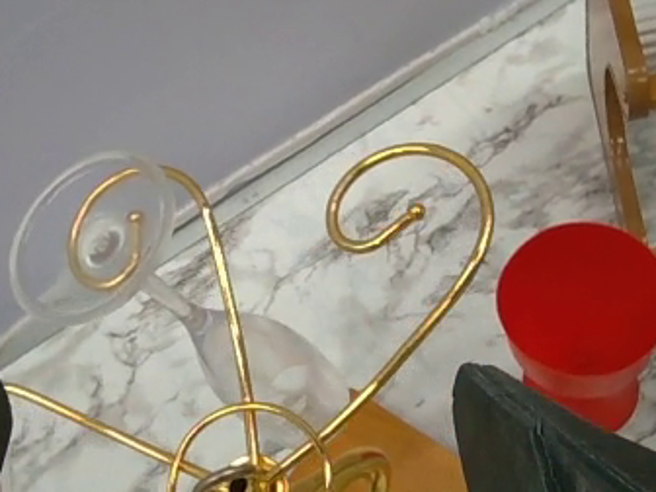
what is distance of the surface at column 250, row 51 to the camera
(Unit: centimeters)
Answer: 61.0 cm.
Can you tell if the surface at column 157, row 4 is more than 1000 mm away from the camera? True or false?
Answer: False.
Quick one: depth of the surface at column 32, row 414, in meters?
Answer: 0.662 m.
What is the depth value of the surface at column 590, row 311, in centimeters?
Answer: 39.6 cm.
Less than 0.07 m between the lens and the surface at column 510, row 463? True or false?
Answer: False.
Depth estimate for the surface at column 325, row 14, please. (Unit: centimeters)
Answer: 61.9 cm.
